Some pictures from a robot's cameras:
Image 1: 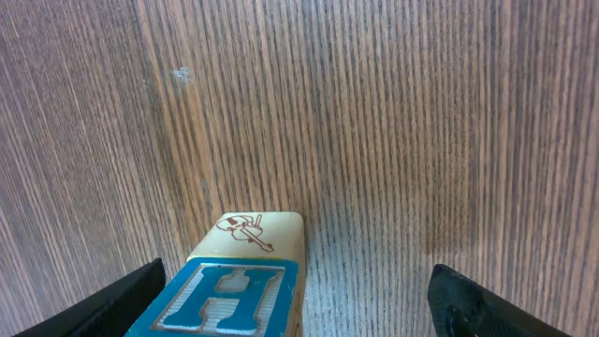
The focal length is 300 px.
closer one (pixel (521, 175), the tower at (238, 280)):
tower at (238, 280)
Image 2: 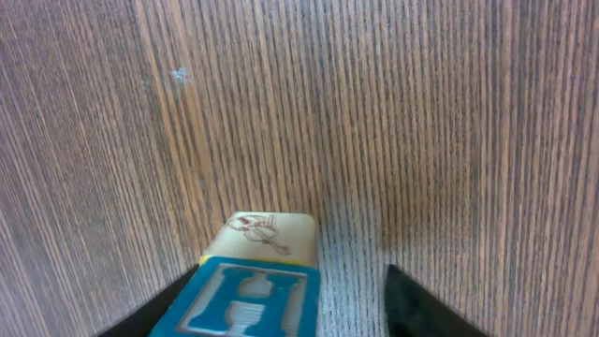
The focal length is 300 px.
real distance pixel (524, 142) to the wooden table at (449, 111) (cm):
2.6
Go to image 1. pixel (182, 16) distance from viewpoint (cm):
9.7
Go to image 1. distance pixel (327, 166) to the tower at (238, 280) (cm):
5.1
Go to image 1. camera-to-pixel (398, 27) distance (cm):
9.2
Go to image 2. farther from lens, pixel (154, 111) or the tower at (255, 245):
pixel (154, 111)
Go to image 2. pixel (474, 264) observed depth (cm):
11.0
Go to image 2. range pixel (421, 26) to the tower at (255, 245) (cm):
8.2
